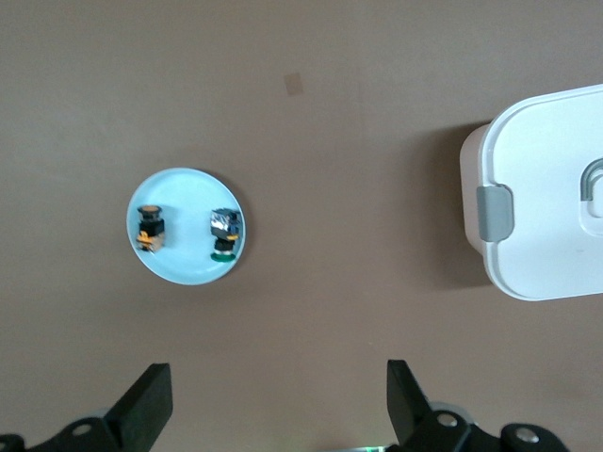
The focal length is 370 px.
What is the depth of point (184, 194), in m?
0.57
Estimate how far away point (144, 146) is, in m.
0.56
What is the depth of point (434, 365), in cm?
62.8
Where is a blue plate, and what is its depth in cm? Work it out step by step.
Location: (187, 193)
Edge pixels: (142, 183), (229, 269)
Size in the image = sqrt((229 - 142)^2 + (269 - 183)^2) = 122 px
True size: about 18.9 cm
Distance from the camera = focal length * true size / size in the image = 370 * 18.9 / 122 = 57.3 cm
